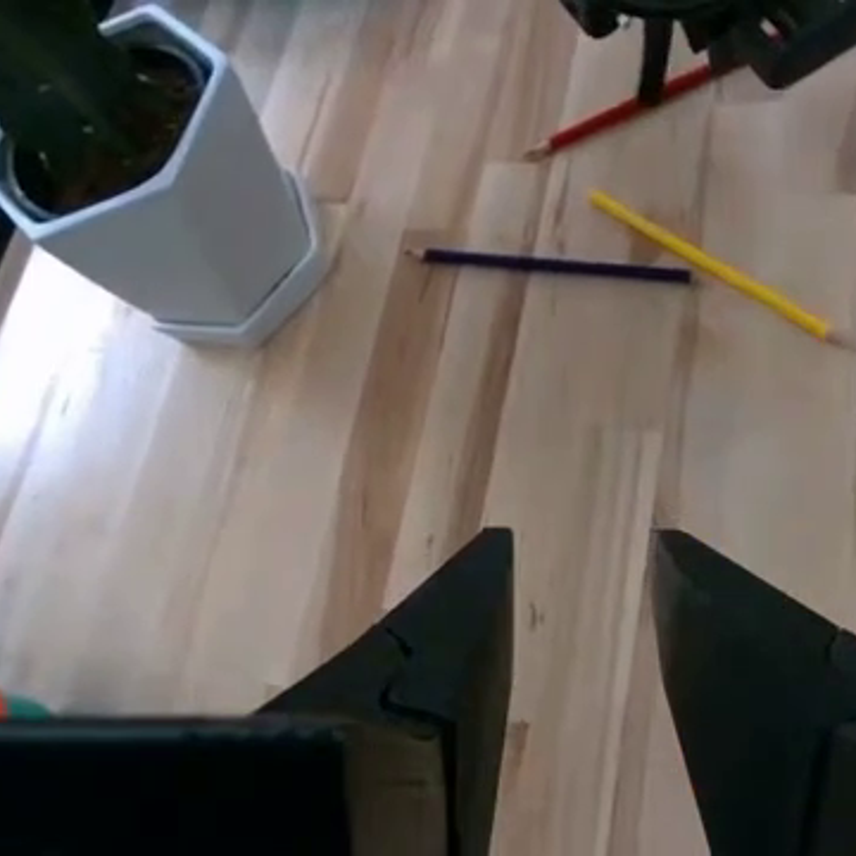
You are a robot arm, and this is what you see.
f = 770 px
- Switching this landscape shot to portrait by rotating it 90 degrees to the left, is the dark pencil at (438, 257) below or above the thin red pencil at (688, 82)?
= below
- If columns are counted from the image's right edge, is the thin red pencil at (688, 82)'s column number minus the dark pencil at (438, 257)'s positive or negative?
= negative
- A horizontal line sweeps up the photo from the bottom edge. Which of the thin red pencil at (688, 82) or the yellow stick at (655, 234) does it touch first?
= the yellow stick
- In a top-to-bottom list of what's in the photo, would the thin red pencil at (688, 82) be placed ahead of the dark pencil at (438, 257)?
= yes
- Would the yellow stick at (655, 234) survive a crop that discards the left half of the image?
= yes
